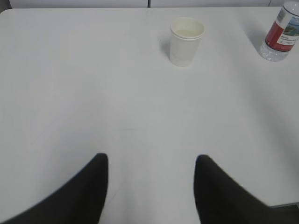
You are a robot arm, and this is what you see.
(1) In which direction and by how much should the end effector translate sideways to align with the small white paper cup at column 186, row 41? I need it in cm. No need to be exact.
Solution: right 7
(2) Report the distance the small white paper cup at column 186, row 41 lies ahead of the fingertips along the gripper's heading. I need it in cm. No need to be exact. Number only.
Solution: 37
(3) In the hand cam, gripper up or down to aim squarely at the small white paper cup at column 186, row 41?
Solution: up
